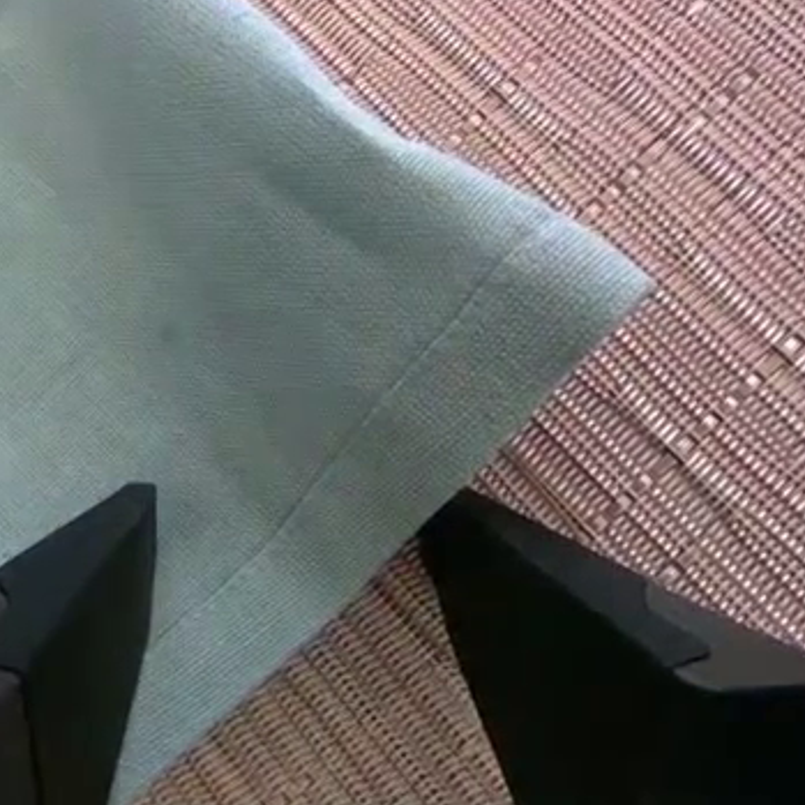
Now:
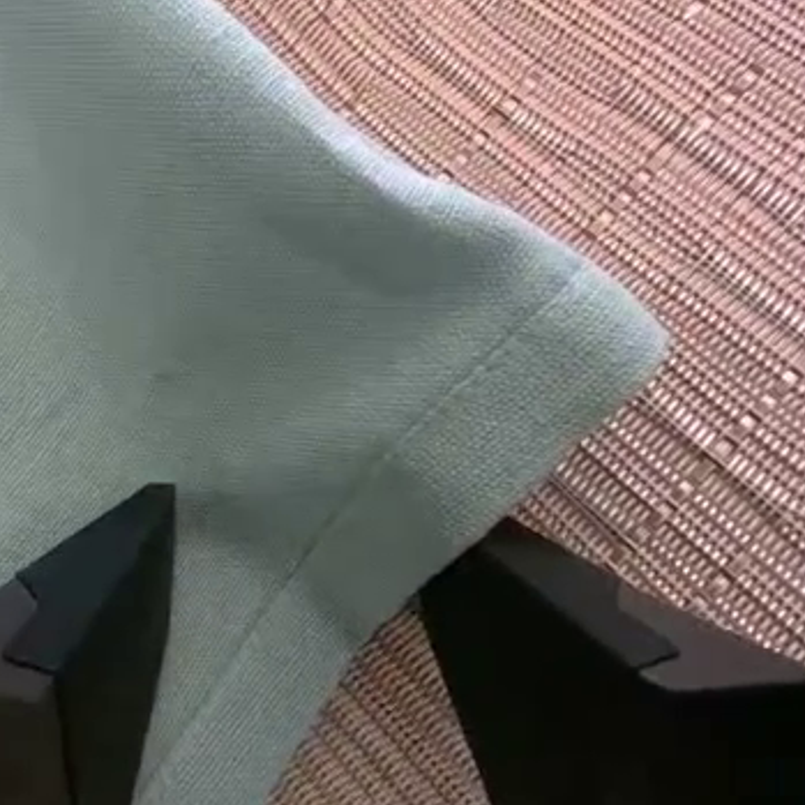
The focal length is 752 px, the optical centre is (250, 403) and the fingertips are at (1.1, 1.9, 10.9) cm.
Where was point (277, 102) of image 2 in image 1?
[278, 69]
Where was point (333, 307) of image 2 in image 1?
[319, 263]
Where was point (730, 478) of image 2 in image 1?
[688, 474]
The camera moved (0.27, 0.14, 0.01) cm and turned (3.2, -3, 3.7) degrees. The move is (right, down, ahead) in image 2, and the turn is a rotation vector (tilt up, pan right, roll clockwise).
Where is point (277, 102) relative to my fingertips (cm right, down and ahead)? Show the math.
In image 1: (278, 69)
Lens distortion: small
Corrected for the turn = (278, 69) rotated by (-3.2, 3, -3.7) degrees = (297, 115)
Disparity in x = 297 - 277 = 20 px
Pixels from centre = 297 - 250 = 47 px
Depth = (focal length * move right - pixels from centre * move ahead) / disparity = (752 * 0.27 - 47 * 0.01) / 20 = (203.04 - 0.47) / 20 = 202.57 / 20 = 10.1 cm
Right of the camera = (x - centre x) * depth / focal length = (277 - 250) * 10.1 / 752 = 0.4 cm
Down from the camera = (y - centre y) * depth / focal length = (102 - 403) * 10.1 / 752 = -4.0 cm
From the fingertips = (right, down, depth) - fingertips = (0.4, -4.0, 10.1) - (1.1, 1.9, 10.9) = (-0.7, -5.9, -0.8) cm
Between the fingers? no
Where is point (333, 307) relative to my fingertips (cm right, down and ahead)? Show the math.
In image 1: (319, 263)
Lens distortion: small
Corrected for the turn = (319, 263) rotated by (-3.2, 3, -3.7) degrees = (350, 300)
Disparity in x = 350 - 333 = 17 px
Pixels from centre = 350 - 250 = 100 px
Depth = (focal length * move right - pixels from centre * move ahead) / disparity = (752 * 0.27 - 100 * 0.01) / 17 = (203.04 - 1) / 17 = 202.04 / 17 = 11.9 cm
Right of the camera = (x - centre x) * depth / focal length = (333 - 250) * 11.9 / 752 = 1.3 cm
Down from the camera = (y - centre y) * depth / focal length = (307 - 403) * 11.9 / 752 = -1.5 cm
From the fingertips = (right, down, depth) - fingertips = (1.3, -1.5, 11.9) - (1.1, 1.9, 10.9) = (0.2, -3.4, 1.0) cm
Between the fingers? no
